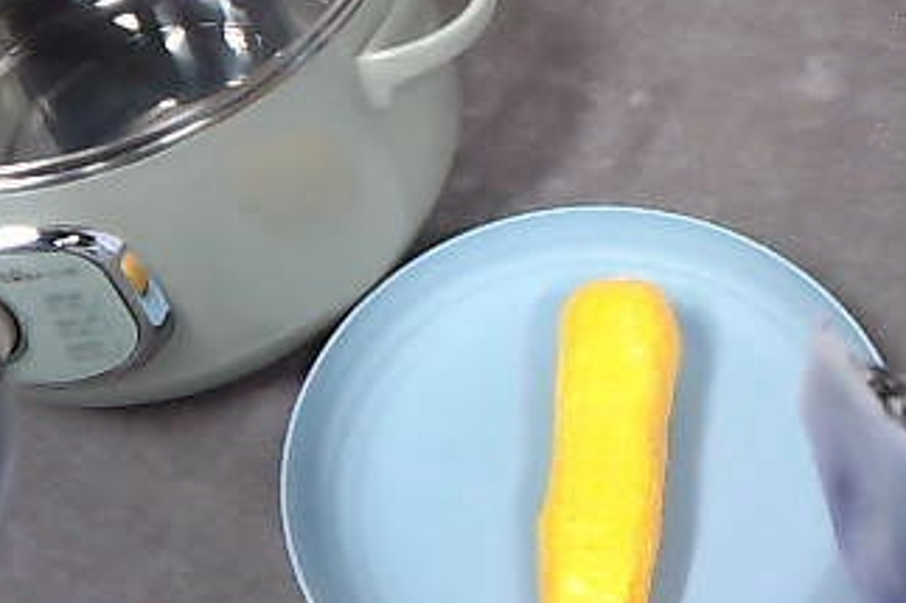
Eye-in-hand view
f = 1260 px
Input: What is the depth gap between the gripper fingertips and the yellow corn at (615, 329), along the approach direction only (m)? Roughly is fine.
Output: 0.25 meters.
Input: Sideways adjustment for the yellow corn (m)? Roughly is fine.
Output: 0.07 meters right.
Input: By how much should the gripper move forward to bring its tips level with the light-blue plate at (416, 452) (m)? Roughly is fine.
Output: 0.25 meters.
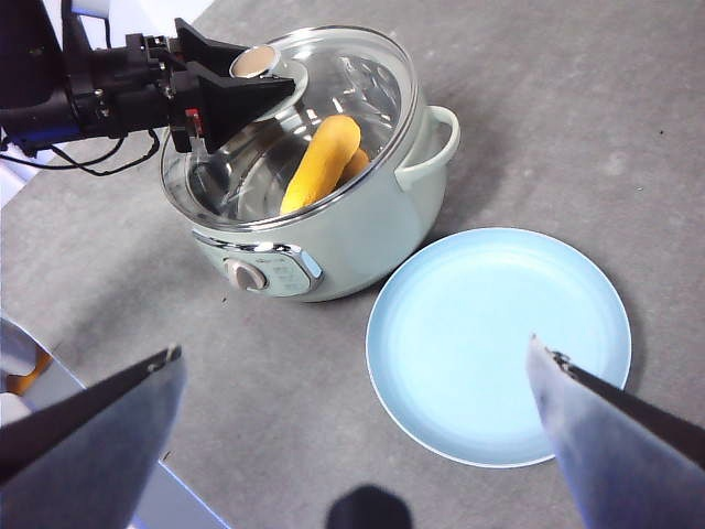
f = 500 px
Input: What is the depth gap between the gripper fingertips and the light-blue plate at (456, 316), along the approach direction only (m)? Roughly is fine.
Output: 0.26 meters.
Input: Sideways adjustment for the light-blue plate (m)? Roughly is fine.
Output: 0.08 meters right.
